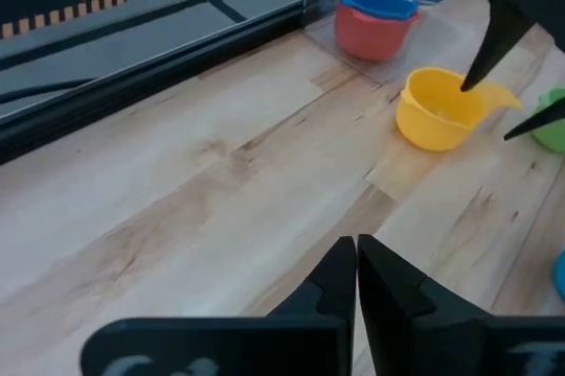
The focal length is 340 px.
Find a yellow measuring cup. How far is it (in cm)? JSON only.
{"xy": [430, 95], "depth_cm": 33.2}
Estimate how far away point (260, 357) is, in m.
0.036
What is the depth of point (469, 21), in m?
0.487
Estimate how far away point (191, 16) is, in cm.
35.9
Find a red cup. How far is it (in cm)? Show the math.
Location: (369, 37)
Edges: (335, 29), (404, 38)
Size in the image = √((404 - 335)² + (38 - 29)²) = 70 px
Actual size ≈ 7.4 cm
Depth = focal length · actual size / size in the image = 340 · 7.4 / 70 = 35.9 cm
